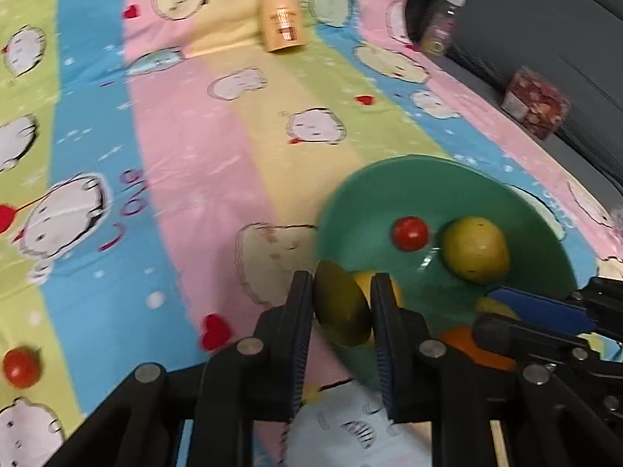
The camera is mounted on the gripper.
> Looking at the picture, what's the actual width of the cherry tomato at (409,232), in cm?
About 3.5 cm.
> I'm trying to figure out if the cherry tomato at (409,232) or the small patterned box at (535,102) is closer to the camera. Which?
Going with the cherry tomato.
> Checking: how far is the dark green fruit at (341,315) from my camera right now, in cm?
Maybe 10.8 cm.
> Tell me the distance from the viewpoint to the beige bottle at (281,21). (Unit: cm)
It's 48.6 cm away.
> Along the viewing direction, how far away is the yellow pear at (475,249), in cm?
Roughly 26.7 cm from the viewpoint.
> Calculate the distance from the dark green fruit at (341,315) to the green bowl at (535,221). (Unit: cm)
About 22.9 cm.
